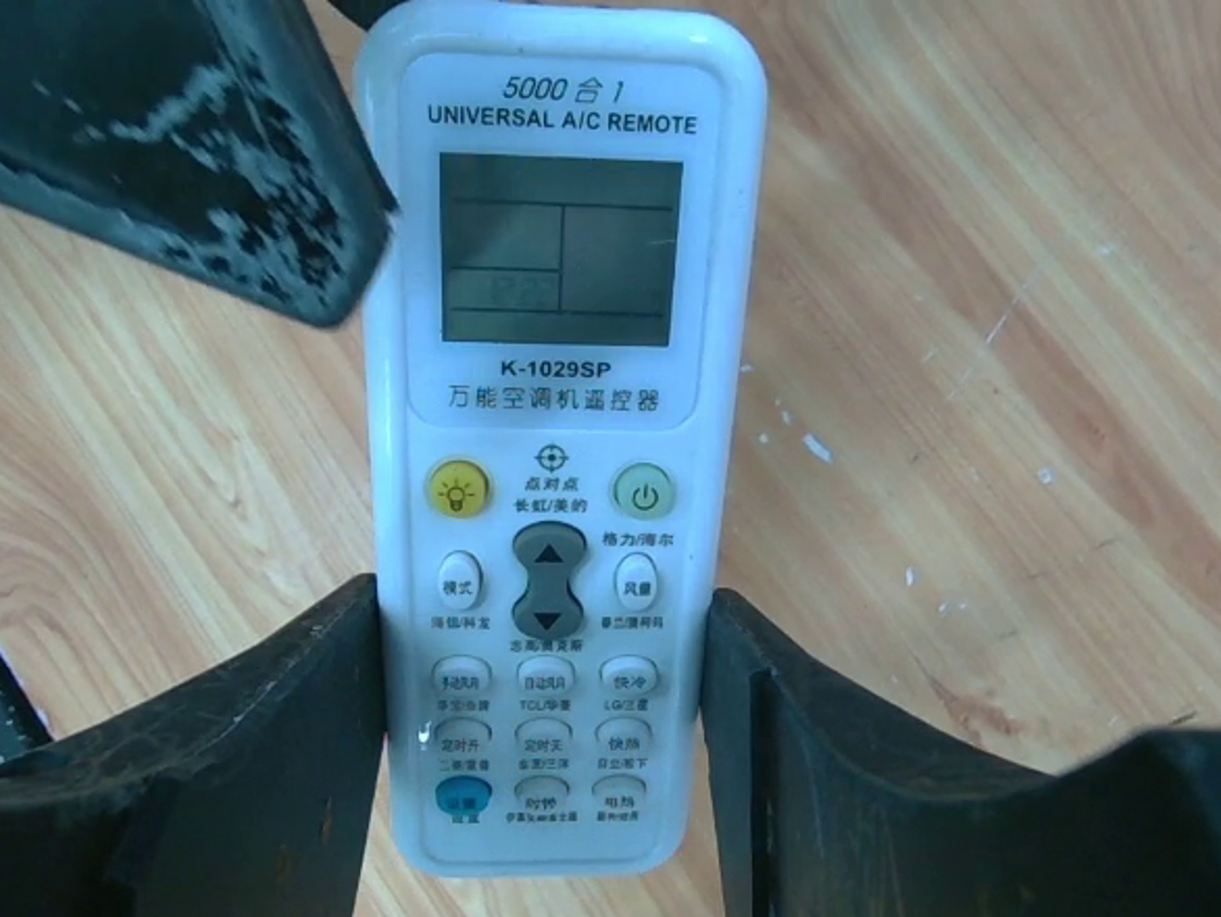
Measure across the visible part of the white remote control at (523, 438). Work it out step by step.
Physical span ≈ 4.7 cm
Endpoints: (374, 438), (730, 438)
Apparent span = 730 - 374 = 356 px
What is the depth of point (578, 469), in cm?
11.9
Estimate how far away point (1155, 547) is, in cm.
21.0
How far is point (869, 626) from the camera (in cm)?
21.8
